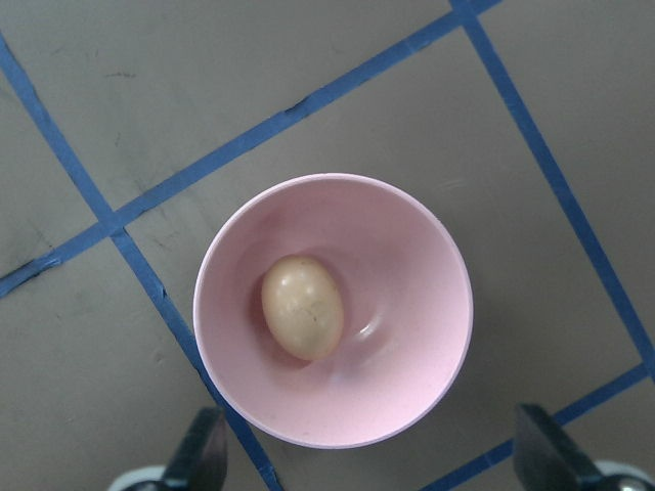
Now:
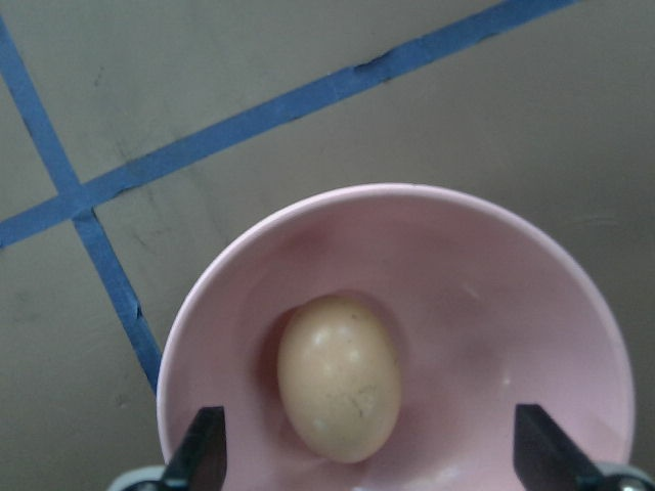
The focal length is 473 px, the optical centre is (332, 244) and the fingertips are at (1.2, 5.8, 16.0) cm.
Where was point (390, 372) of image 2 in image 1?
[332, 294]
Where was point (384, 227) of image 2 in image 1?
[316, 205]
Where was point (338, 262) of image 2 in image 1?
[291, 234]
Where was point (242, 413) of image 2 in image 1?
[245, 346]
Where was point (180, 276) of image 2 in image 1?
[189, 264]
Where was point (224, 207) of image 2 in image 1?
[213, 212]
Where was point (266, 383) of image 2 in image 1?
[258, 321]
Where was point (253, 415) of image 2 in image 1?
[252, 346]
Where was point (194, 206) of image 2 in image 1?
[193, 214]
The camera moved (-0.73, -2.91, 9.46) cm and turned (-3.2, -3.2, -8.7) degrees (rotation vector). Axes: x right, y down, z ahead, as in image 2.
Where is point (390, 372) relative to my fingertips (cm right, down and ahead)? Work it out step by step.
Match in image 1: (332, 294)
Lens distortion: small
Corrected for the turn = (332, 294) rotated by (3.2, 3.2, 8.7) degrees = (353, 269)
Parallax in y = 269 - 372 = -103 px
Pixels from centre = 269 - 244 = 25 px
Depth = (focal length * move down - pixels from centre * move ahead) / parallax = (473 * (-2.91) - 25 * 9.46) / (-103) = (-1376.43 - 236.5) / (-103) = -1612.93 / (-103) = 15.7 cm
Right of the camera = (x - centre x) * depth / focal length = (390 - 332) * 15.7 / 473 = 1.9 cm
Down from the camera = (y - centre y) * depth / focal length = (372 - 244) * 15.7 / 473 = 4.2 cm
From the fingertips = (right, down, depth) - fingertips = (1.9, 4.2, 15.7) - (1.2, 5.8, 16.0) = (0.7, -1.6, -0.3) cm
Between the fingers? maybe
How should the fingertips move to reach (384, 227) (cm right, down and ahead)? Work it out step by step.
Match in image 1: (316, 205)
Lens distortion: small
Corrected for the turn = (316, 205) rotated by (3.2, 3.2, 8.7) degrees = (350, 178)
Parallax in y = 178 - 227 = -49 px
Pixels from centre = 178 - 244 = -66 px
Depth = (focal length * move down - pixels from centre * move ahead) / parallax = (473 * (-2.91) - (-66) * 9.46) / (-49) = (-1376.43 - (-624.36)) / (-49) = -752.07 / (-49) = 15.3 cm
Right of the camera = (x - centre x) * depth / focal length = (384 - 332) * 15.3 / 473 = 1.7 cm
Down from the camera = (y - centre y) * depth / focal length = (227 - 244) * 15.3 / 473 = -0.5 cm
From the fingertips = (right, down, depth) - fingertips = (1.7, -0.5, 15.3) - (1.2, 5.8, 16.0) = (0.5, -6.3, -0.7) cm
Between the fingers? no
